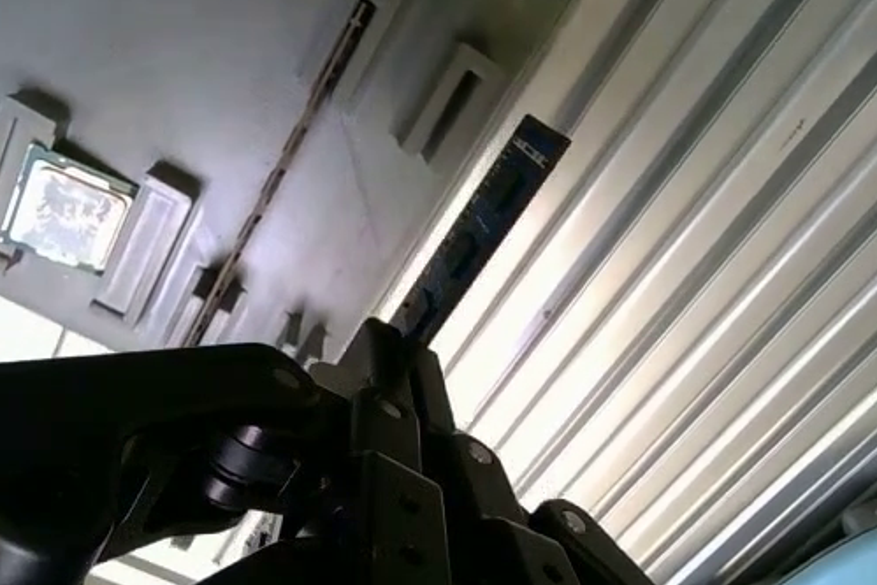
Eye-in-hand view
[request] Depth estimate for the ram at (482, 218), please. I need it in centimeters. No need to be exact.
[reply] About 14 cm.
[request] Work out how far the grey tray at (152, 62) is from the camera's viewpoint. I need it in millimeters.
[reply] About 219 mm.
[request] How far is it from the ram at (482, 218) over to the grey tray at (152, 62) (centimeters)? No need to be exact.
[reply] About 14 cm.
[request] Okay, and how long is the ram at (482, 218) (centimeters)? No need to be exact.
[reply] About 5 cm.
